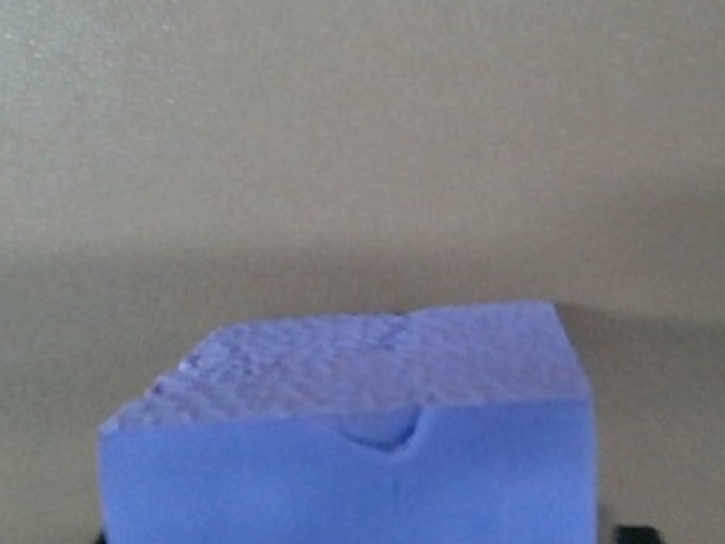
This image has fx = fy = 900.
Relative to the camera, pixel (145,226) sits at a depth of 16.2 cm.
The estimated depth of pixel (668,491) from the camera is 15.9 cm.
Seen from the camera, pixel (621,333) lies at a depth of 15.5 cm.
